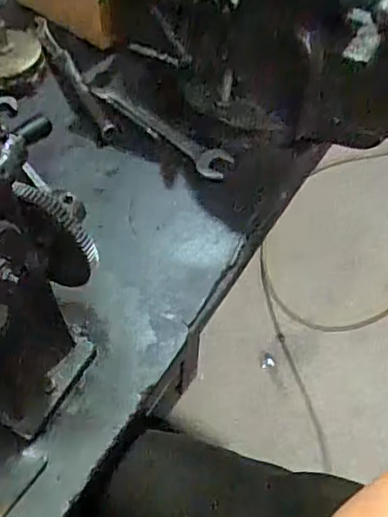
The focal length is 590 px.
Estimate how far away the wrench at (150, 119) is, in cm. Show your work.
Edge pixels: (95, 66), (223, 178)
Actual size across the line of sight ≈ 16.0 cm
Apparent size = √((223 - 95)² + (178 - 66)²) = 170 px
Distance from the camera = focal length · actual size / apparent size = 590 · 16.0 / 170 = 55.5 cm
